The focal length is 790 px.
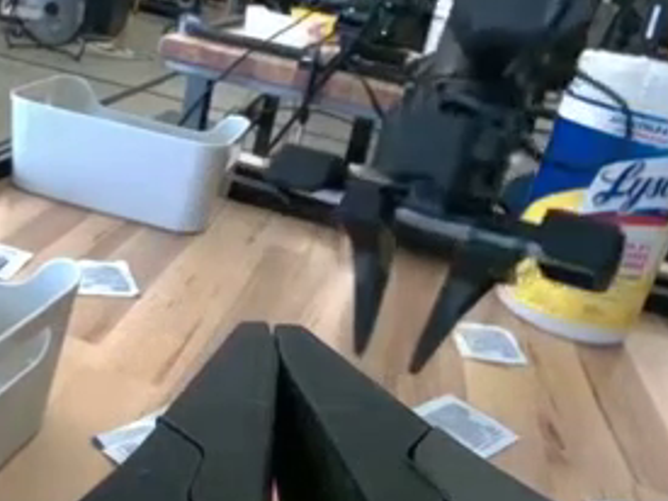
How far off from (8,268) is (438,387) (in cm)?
29.7

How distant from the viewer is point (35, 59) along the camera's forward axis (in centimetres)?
413.6

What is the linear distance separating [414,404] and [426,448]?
428mm

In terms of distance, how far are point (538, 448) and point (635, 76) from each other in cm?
28.1

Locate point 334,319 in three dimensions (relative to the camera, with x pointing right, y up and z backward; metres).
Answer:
(-0.002, -0.049, -0.573)

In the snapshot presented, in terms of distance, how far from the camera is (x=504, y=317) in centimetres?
66.0

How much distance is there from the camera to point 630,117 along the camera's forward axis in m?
0.601

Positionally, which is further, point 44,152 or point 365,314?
point 44,152

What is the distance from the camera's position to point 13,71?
418.3cm

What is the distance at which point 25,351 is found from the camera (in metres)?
0.331

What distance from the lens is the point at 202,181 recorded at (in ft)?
2.127

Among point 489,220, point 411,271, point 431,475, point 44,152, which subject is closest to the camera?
point 431,475

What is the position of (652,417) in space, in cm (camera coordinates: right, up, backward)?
(20.8, -11.0, -56.1)

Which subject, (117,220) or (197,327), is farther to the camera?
(117,220)

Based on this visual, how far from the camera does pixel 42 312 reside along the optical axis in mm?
316

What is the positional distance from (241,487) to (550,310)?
615 mm

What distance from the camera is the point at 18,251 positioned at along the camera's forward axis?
542mm

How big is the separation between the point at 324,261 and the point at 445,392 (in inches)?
7.73

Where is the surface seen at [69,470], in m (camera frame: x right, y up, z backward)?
(-0.122, -0.102, -0.352)

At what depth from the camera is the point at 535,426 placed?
0.506 meters

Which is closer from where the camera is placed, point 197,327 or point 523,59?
point 523,59

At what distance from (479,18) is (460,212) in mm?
104

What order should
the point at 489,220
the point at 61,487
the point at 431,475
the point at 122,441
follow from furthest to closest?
the point at 489,220 > the point at 122,441 > the point at 61,487 > the point at 431,475
